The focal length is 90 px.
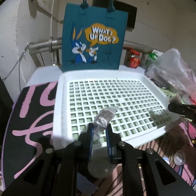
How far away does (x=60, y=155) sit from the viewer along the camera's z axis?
64 millimetres

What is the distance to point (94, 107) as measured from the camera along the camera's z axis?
20.7cm

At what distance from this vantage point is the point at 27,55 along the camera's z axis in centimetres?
29.4

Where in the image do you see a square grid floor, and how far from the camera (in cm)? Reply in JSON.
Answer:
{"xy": [58, 105], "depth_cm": 16.8}

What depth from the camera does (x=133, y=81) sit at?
13.16 inches

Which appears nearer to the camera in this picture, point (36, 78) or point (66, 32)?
point (66, 32)

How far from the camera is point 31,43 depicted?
0.983 feet

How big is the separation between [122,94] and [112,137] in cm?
18.9

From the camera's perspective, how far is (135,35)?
1.349m

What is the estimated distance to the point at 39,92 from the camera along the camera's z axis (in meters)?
0.238

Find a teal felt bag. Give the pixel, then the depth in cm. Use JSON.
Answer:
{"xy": [93, 37], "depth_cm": 31.5}

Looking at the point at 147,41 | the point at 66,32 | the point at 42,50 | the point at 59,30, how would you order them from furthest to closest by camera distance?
the point at 147,41, the point at 59,30, the point at 42,50, the point at 66,32

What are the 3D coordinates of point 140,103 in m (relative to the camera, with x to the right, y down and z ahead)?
(0.115, 0.014, 0.236)

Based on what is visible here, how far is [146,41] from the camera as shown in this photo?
4.737 ft

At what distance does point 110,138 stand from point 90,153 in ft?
0.082

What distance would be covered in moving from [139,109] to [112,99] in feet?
0.241

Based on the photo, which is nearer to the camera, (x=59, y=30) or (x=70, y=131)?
(x=70, y=131)

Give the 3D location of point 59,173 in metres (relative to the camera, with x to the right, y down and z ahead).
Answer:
(-0.025, 0.049, 0.041)

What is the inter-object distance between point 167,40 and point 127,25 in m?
1.245

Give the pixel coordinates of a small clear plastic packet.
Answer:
[104, 119]
